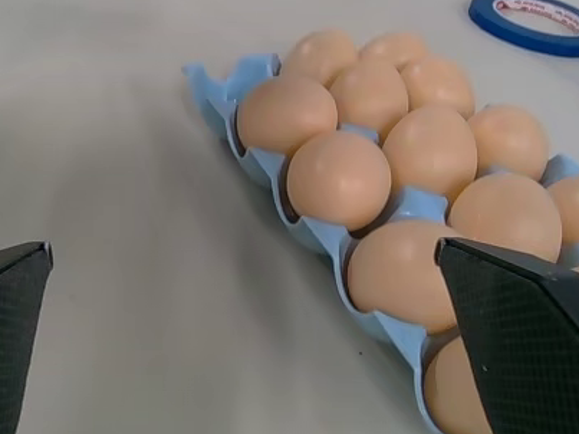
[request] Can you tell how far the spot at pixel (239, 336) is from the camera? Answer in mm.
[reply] 209 millimetres
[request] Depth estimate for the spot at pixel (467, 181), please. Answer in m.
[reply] 0.246 metres
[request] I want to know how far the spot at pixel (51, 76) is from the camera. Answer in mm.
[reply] 316 millimetres
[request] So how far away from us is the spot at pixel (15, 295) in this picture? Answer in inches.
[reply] 3.1 inches
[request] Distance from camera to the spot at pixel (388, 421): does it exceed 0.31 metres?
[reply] no
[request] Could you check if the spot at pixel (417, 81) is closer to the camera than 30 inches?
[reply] yes
